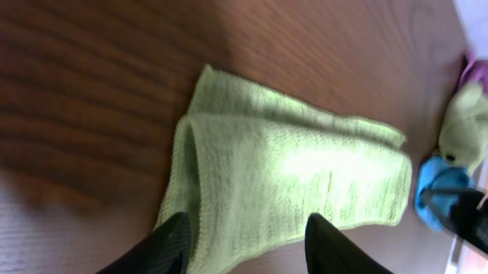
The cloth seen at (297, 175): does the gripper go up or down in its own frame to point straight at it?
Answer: Down.
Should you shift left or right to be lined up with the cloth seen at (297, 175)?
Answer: Right.
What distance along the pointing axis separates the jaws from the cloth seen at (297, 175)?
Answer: 3.5 inches.
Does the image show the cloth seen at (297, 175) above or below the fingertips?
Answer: Above.
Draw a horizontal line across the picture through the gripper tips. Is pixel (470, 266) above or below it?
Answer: Below.
